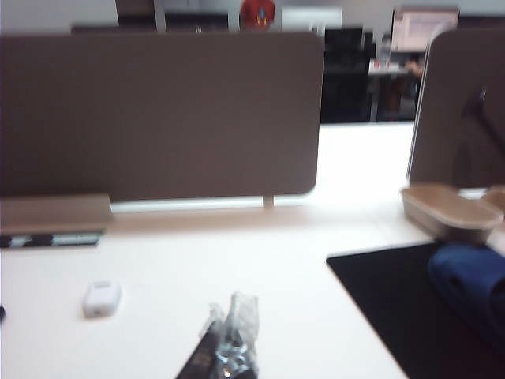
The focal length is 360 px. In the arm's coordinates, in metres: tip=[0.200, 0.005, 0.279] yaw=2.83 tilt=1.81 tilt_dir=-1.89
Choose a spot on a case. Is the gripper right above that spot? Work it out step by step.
Case: at (102, 297)
Going straight down, the gripper lands: below the picture
Error right in the picture ≈ -0.211 m
Error up in the picture ≈ 0.333 m
Picture right, in the arm's axes = (cos(yaw), sin(yaw)) = (cos(2.83), sin(2.83)) = (-0.952, 0.307)
Picture up, in the arm's axes = (-sin(yaw), cos(yaw)) = (-0.307, -0.952)
Move = error right × picture right + error up × picture up = -0.211 × (-0.952, 0.307) + 0.333 × (-0.307, -0.952) = (0.099, -0.382) m
Goal = tip + move = (0.200, 0.005) + (0.099, -0.382) = (0.299, -0.377) m
Distance to move = √(0.099² + (-0.382)²) = 0.395 m
Lined up (within 0.02 m)? 0.395 ≥ 0.02, so no
